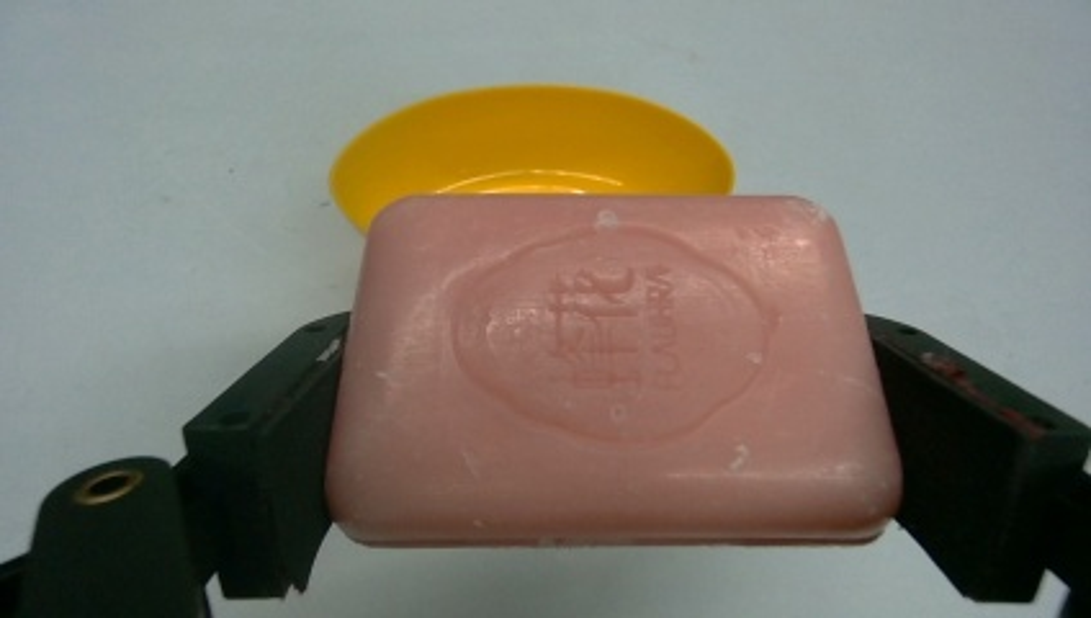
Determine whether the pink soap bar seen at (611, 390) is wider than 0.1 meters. No.
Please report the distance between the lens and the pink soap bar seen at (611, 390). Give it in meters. Roughly 0.072 meters from the viewpoint.
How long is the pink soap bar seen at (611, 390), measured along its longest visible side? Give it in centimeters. About 7.2 centimeters.
